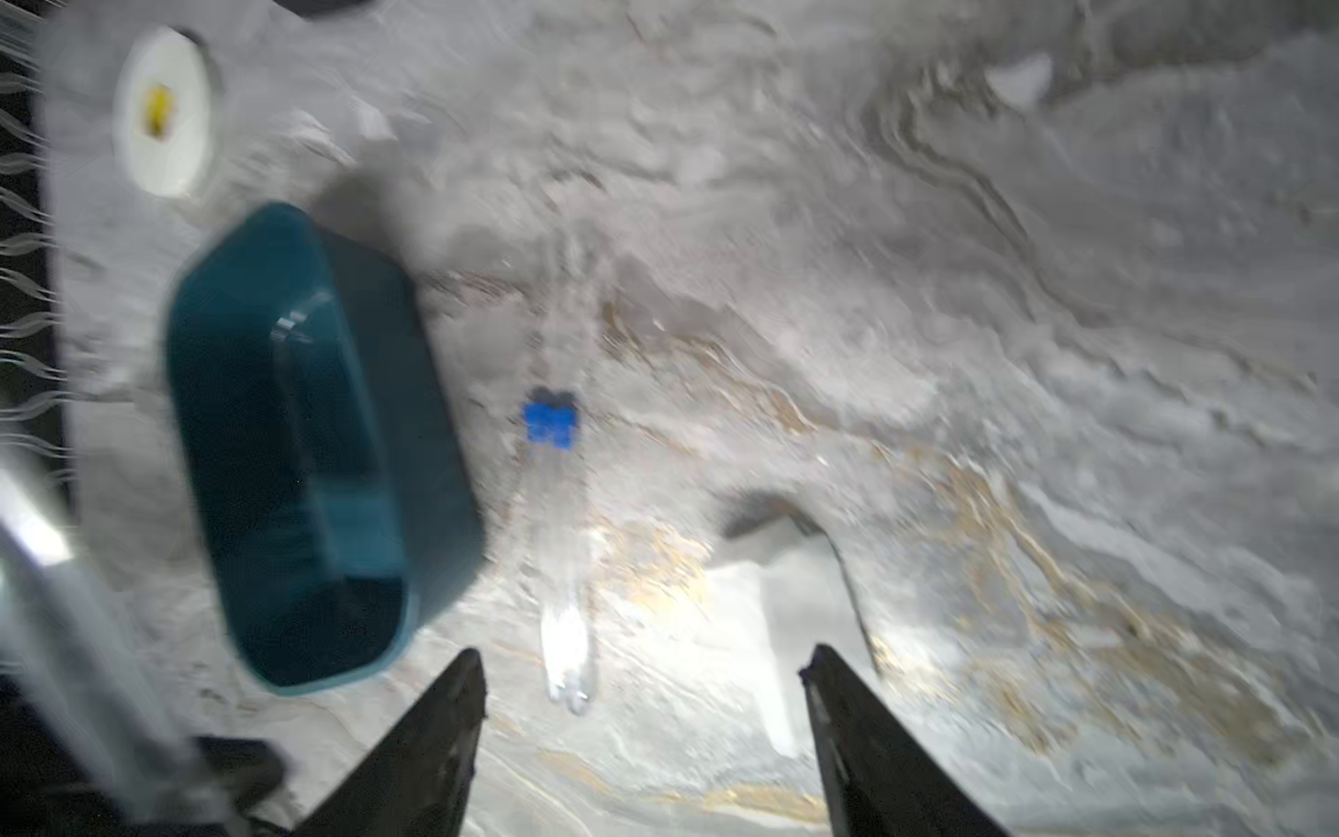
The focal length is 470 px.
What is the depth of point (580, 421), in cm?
26.7
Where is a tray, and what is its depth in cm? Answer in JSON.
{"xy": [433, 464], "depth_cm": 26.6}
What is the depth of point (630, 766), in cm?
26.2
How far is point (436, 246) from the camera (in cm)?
30.3
